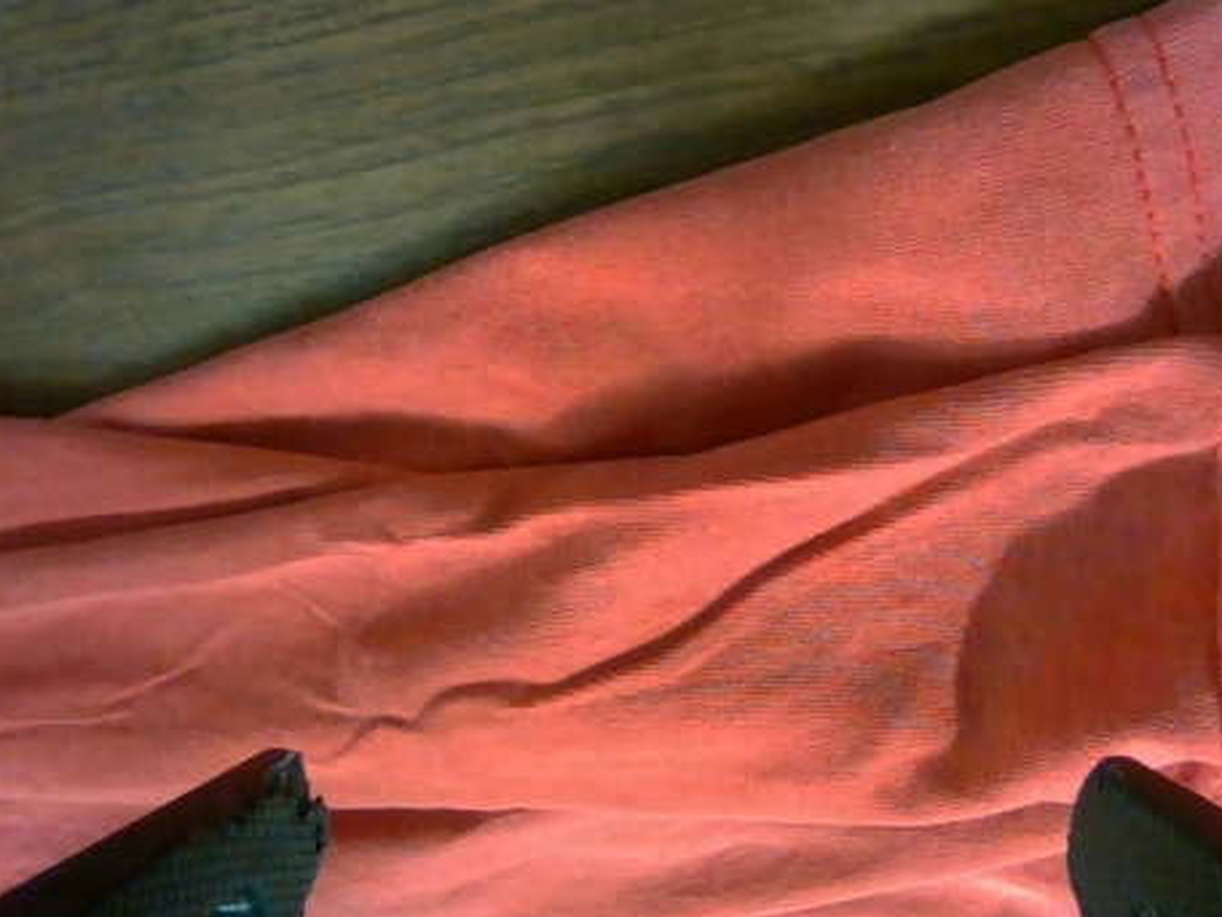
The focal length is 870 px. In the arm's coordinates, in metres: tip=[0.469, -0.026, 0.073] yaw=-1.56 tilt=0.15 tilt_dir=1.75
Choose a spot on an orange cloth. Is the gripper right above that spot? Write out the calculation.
Orange cloth: pixel (765, 521)
Going straight down, the gripper lands at: (746, 542)
Error right in the picture ≈ 0.003 m
Error up in the picture ≈ 0.004 m
Picture right, in the arm's axes = (cos(yaw), sin(yaw)) = (cos(-1.56), sin(-1.56)) = (0.011, -1.000)
Picture up, in the arm's axes = (-sin(yaw), cos(yaw)) = (1.000, 0.011)
Move = error right × picture right + error up × picture up = 0.003 × (0.011, -1.000) + 0.004 × (1.000, 0.011) = (0.004, -0.003) m
Goal = tip + move = (0.469, -0.026) + (0.004, -0.003) = (0.473, -0.029) m
Length of the move = √(0.004² + (-0.003)²) = 0.005 m
Lined up (within 0.02 m)? 0.005 < 0.02, so yes
